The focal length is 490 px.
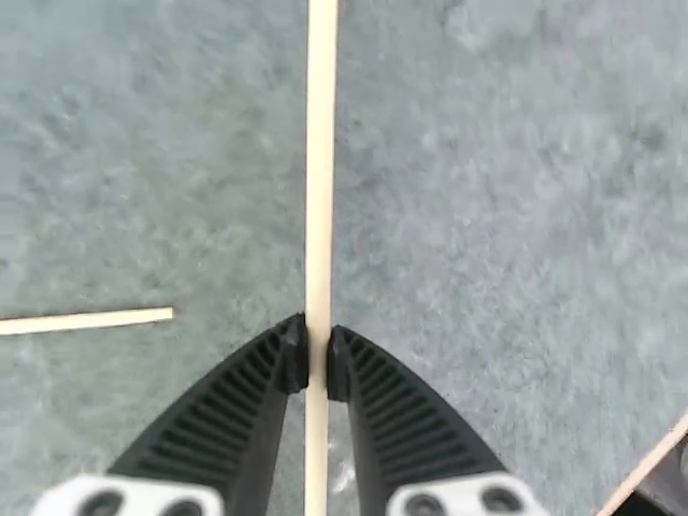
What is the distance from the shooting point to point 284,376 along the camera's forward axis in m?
0.115

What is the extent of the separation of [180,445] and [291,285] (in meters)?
0.119

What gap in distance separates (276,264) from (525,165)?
115 mm

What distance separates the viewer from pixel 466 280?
0.209 meters

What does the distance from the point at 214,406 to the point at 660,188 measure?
21.2 centimetres

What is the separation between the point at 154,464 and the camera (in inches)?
3.18

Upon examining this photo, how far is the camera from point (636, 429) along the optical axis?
21.2 cm

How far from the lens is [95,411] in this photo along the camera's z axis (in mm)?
196

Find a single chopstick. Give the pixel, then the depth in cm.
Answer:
[320,161], 12.1 cm

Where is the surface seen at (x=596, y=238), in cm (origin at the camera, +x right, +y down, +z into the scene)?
(11.1, -0.7, 21.3)

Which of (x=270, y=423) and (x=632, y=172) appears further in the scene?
(x=632, y=172)

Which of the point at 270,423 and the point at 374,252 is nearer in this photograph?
the point at 270,423

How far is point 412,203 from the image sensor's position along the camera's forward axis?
0.681ft

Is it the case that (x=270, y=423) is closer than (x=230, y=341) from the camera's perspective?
Yes

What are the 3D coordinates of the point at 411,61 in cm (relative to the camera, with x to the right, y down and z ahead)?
(3.0, -8.2, 20.8)

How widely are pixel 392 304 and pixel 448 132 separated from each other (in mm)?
77

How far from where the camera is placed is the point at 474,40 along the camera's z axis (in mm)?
210

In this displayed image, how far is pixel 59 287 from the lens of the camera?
0.645 feet
